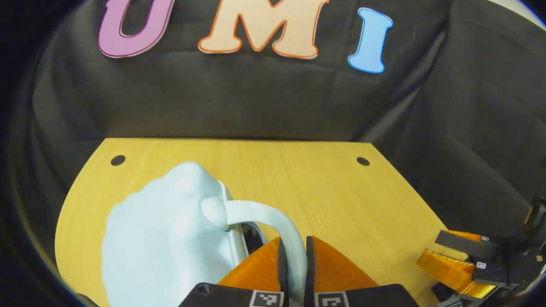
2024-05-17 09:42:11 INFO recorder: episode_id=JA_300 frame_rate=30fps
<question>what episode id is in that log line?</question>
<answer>The episode id is JA_300.</answer>
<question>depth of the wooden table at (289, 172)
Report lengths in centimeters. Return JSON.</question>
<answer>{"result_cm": 57.5}</answer>
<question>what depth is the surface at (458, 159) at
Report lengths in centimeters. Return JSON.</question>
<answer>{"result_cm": 59.0}</answer>
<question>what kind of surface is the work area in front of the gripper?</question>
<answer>It's a light yellowish wood-look tabletop with dark round holes near its back corners.</answer>
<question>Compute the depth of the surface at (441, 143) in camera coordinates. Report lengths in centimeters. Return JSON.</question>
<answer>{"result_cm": 66.8}</answer>
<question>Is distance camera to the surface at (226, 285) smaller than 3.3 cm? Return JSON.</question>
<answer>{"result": false}</answer>
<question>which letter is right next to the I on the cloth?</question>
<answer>the M</answer>
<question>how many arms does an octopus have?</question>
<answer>An octopus has eight arms.</answer>
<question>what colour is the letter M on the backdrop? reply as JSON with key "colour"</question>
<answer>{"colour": "orange"}</answer>
